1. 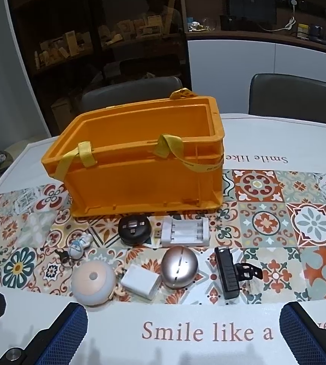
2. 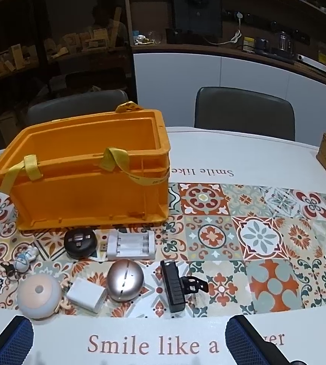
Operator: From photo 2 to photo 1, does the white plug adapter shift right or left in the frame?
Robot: right
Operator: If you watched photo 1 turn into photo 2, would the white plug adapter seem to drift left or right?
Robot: left
